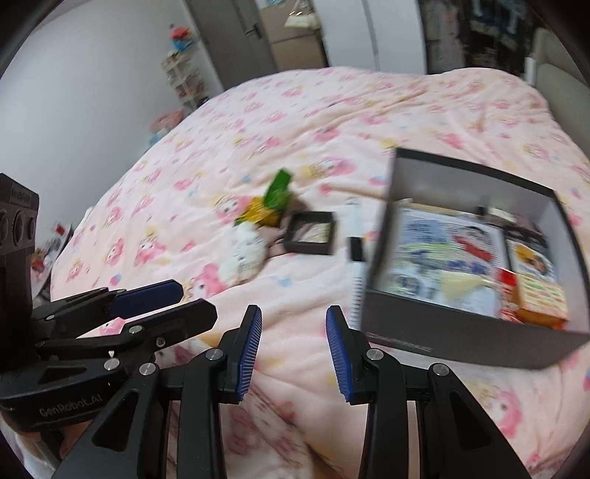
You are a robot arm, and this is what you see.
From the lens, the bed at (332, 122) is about 51.7 cm away.
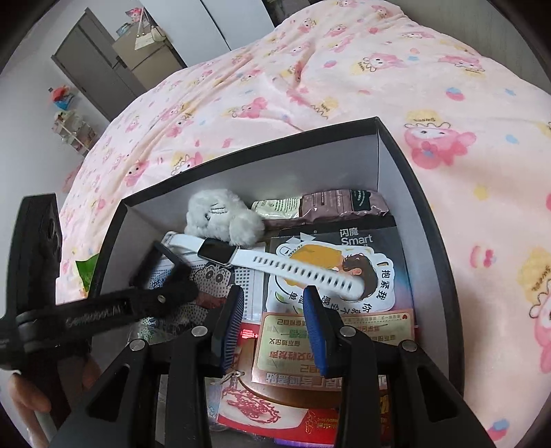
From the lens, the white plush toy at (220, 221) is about 17.8 cm away.
